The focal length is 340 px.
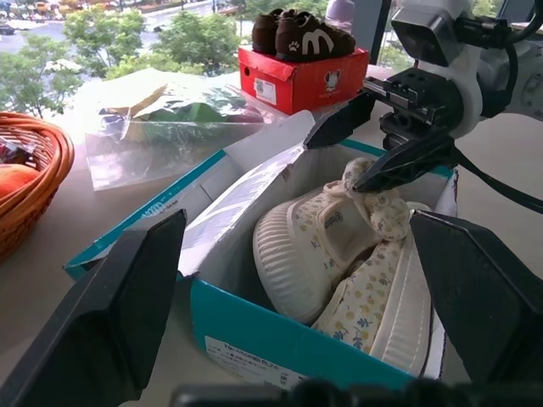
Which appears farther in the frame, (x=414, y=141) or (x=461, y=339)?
(x=414, y=141)

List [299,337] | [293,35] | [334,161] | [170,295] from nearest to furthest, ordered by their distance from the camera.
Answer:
[170,295], [299,337], [334,161], [293,35]

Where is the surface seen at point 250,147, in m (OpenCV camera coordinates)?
(-0.023, -0.058, 0.364)

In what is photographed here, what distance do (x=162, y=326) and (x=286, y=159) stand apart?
22.7 centimetres

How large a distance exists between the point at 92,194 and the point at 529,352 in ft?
1.247

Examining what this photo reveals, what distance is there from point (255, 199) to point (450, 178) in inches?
6.61

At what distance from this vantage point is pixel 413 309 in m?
0.203

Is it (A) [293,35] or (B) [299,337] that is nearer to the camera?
(B) [299,337]

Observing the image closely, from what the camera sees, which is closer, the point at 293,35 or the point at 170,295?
the point at 170,295

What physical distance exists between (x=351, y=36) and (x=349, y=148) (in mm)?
272

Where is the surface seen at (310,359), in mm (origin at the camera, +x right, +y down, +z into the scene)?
(21, 86, 182)

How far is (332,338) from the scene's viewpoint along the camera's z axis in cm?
17.0

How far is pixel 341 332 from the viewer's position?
7.77 inches

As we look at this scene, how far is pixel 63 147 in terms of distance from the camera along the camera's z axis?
0.285 meters

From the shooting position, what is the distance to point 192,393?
0.154 ft

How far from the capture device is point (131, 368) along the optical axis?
66 mm

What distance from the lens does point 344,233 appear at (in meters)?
0.251

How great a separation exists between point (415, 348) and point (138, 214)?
9.30 inches

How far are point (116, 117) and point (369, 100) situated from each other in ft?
0.817

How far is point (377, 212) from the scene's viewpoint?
0.817 feet

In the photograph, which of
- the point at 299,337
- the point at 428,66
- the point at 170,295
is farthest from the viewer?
the point at 428,66

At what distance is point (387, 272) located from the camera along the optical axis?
0.745ft

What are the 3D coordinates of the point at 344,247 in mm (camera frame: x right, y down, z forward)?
(52, 33, 246)
